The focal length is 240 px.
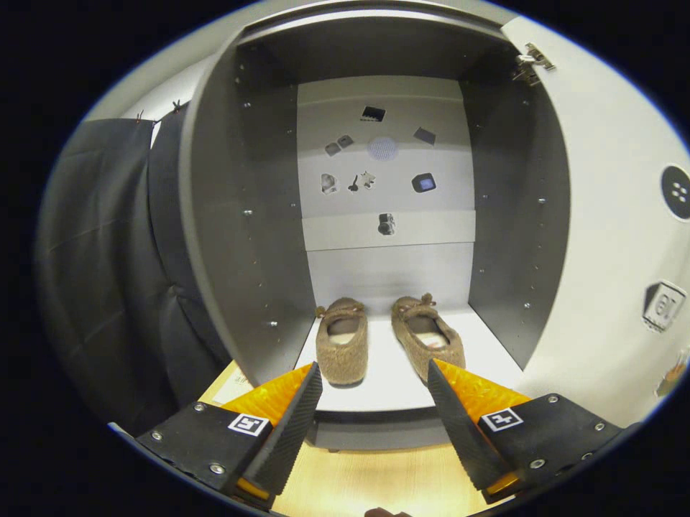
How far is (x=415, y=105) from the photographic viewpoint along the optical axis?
366 mm

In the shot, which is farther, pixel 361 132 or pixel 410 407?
pixel 361 132

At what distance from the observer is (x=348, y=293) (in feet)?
1.61

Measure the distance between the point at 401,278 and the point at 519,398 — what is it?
15.94 inches

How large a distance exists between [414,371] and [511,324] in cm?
17.3

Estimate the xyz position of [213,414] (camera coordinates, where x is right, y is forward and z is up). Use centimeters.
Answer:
(-5.9, 6.5, -7.3)

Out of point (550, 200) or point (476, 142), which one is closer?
point (550, 200)

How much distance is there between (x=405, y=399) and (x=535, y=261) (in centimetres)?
26.9

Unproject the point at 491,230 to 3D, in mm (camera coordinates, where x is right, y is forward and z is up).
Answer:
(251, 350, 58)

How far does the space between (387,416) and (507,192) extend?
1.685 ft

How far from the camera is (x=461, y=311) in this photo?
44.8cm

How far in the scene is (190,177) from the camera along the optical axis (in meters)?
0.15

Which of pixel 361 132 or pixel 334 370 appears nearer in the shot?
pixel 334 370

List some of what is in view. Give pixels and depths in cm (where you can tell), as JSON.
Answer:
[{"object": "shoe cabinet door", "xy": [616, 237]}, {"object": "shoes", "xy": [347, 360], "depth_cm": 26.2}, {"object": "light wooden desk", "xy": [364, 481]}]

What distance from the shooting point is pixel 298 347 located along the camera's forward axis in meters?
0.36

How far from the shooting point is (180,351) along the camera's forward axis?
0.75 m

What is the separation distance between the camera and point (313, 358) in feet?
1.15

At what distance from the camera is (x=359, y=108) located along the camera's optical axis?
0.38 meters
